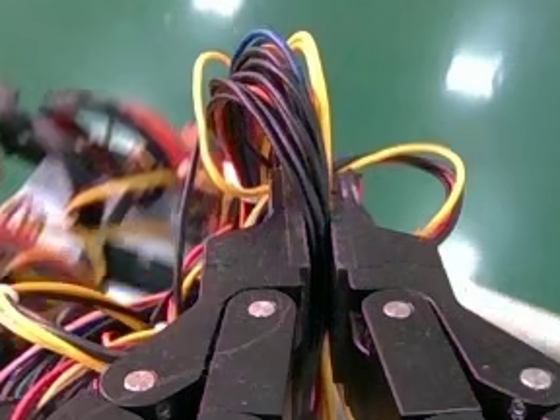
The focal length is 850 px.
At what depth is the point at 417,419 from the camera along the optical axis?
3.77 inches

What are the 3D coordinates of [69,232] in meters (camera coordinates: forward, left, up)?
(0.484, 0.122, -0.013)

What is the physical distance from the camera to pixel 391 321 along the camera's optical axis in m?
0.115

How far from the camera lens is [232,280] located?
12.8 centimetres

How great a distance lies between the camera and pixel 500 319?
668mm

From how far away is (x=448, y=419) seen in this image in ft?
0.310

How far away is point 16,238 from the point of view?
0.444 m

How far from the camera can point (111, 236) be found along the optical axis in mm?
546

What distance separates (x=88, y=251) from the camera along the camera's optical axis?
51.0 cm

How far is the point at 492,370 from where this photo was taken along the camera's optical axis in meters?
0.106
